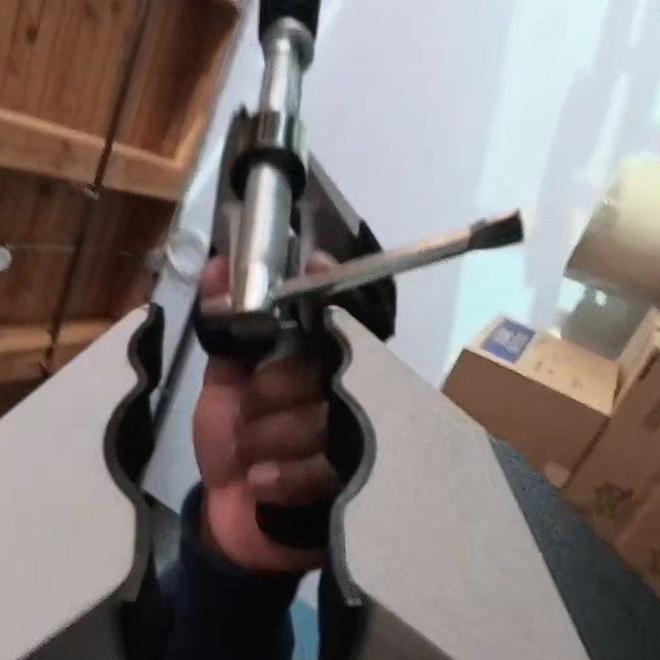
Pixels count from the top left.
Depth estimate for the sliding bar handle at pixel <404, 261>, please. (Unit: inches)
6.6 inches.

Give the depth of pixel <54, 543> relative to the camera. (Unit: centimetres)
7.0 centimetres.

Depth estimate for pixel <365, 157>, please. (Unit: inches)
148.2 inches.

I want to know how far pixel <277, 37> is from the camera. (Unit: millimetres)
221 millimetres.

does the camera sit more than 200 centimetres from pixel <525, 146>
Yes.

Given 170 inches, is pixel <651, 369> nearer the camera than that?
Yes.

